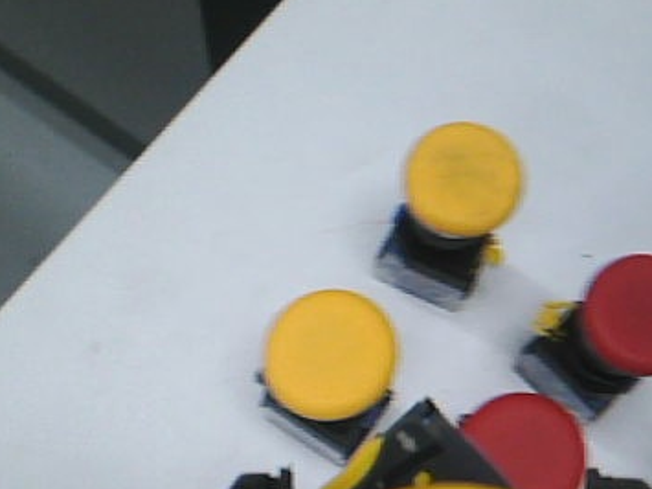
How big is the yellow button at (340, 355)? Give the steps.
Real size: about 3.6 cm
Endpoints: (265, 355), (395, 355)
Size in the image = 395 - 265 = 130 px
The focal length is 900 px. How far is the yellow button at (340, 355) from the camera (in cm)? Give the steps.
Distance = focal length * real size / size in the image = 900 * 3.6 / 130 = 24.9 cm
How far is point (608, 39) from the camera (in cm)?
38.8
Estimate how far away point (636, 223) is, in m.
0.363
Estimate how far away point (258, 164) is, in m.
0.349
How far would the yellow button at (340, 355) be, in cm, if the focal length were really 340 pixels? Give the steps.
Distance = focal length * real size / size in the image = 340 * 3.6 / 130 = 9.4 cm
